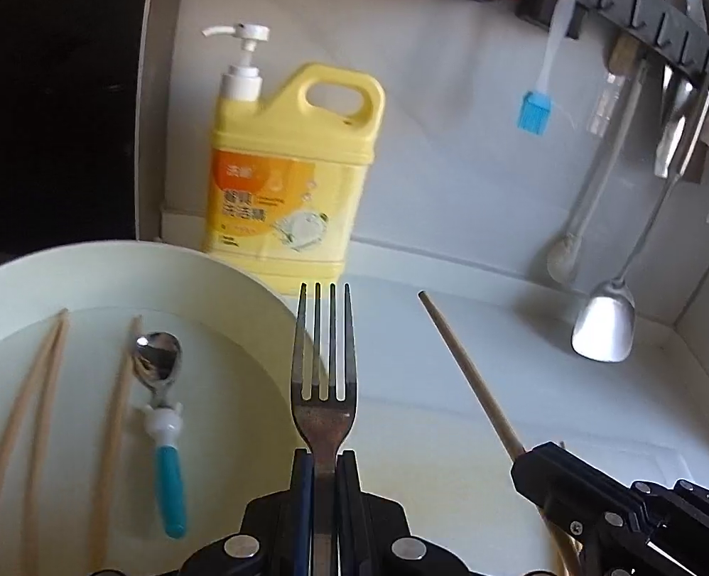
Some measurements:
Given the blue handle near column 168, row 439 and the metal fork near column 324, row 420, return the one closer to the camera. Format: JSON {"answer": "metal fork"}
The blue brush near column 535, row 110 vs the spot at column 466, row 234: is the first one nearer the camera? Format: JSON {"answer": true}
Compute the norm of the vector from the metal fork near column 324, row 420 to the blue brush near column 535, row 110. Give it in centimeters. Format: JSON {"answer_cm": 34.4}
